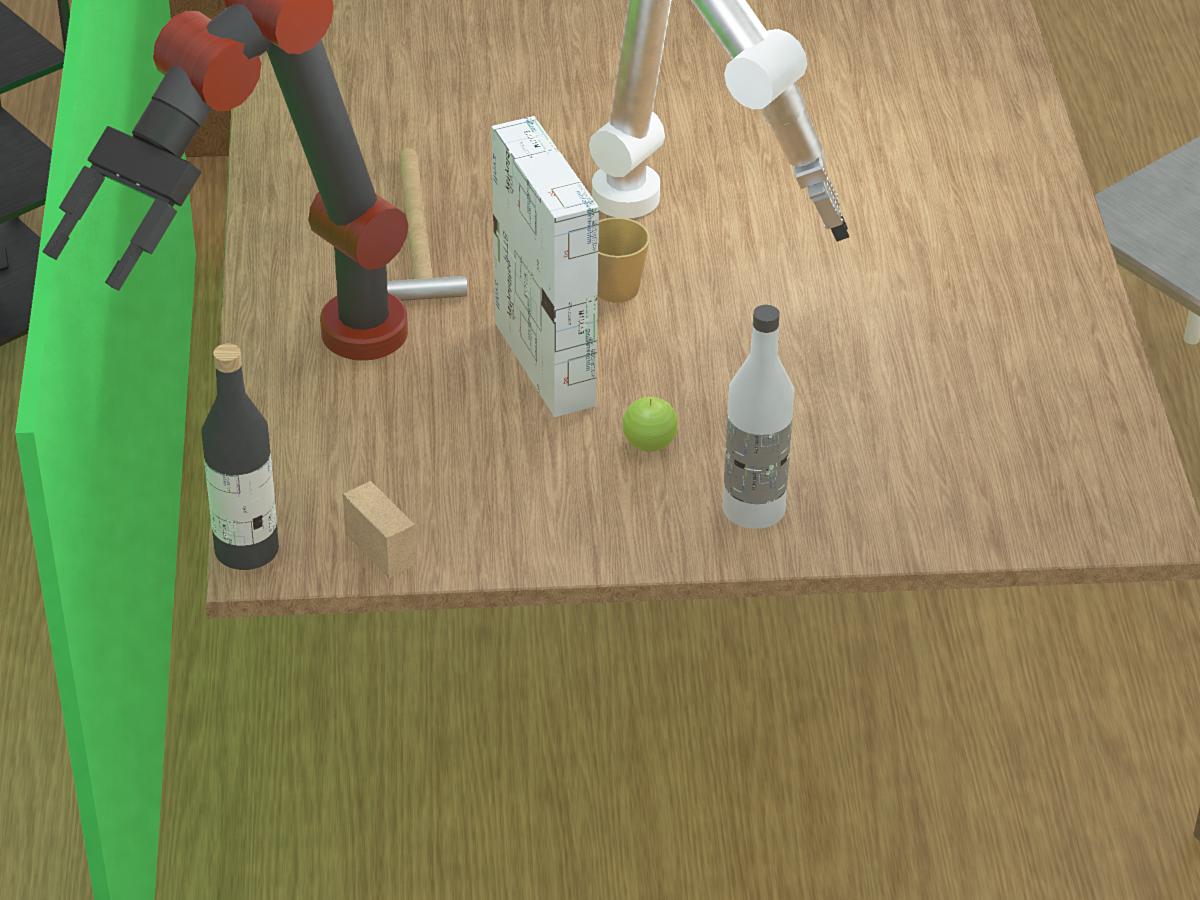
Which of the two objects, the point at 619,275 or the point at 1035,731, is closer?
the point at 619,275

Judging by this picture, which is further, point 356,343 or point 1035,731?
point 1035,731

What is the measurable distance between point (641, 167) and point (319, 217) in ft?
1.674

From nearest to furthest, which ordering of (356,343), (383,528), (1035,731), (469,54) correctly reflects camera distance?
(383,528)
(356,343)
(469,54)
(1035,731)

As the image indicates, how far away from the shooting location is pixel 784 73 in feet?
11.270

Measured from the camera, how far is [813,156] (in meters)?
3.539

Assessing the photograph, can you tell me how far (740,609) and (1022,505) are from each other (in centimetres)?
123.4

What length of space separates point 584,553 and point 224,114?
2344mm

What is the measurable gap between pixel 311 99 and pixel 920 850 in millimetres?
1590

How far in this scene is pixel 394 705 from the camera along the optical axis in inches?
174.99

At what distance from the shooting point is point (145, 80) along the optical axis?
445.7 cm

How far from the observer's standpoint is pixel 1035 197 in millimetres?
3888

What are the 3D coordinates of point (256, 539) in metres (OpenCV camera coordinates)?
(-0.400, 0.104, 3.301)

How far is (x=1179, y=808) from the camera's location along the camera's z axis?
4304 millimetres

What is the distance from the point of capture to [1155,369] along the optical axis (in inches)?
199.77

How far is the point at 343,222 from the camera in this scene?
3485 mm

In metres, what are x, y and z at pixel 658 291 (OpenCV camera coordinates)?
(0.077, -0.208, 3.726)
